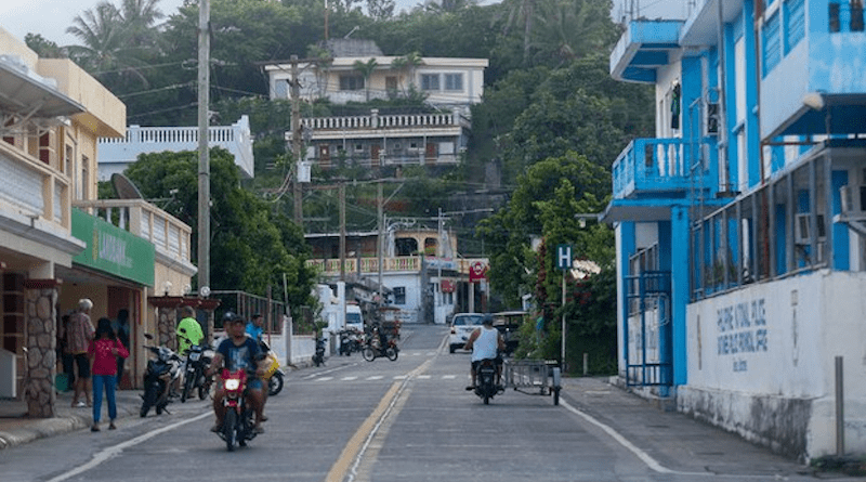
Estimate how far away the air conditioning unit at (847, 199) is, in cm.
2231.2
